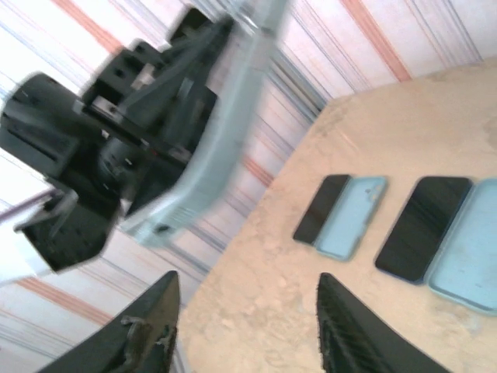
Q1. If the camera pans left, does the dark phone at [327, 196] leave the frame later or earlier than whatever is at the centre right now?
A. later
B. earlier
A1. B

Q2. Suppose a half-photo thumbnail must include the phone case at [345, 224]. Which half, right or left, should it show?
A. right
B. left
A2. A

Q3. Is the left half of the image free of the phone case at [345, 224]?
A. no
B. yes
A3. B

